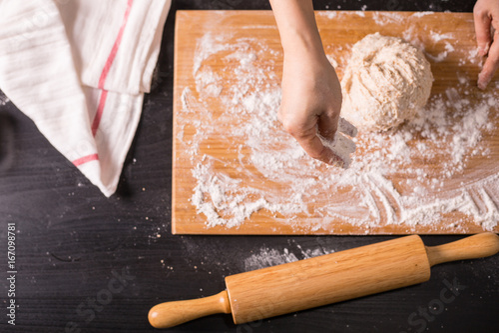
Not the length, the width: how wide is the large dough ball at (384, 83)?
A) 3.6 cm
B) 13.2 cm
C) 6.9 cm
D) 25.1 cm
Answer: B
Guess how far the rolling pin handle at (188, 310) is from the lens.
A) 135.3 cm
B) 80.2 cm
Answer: B
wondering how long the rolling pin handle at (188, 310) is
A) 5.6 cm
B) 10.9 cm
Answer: B
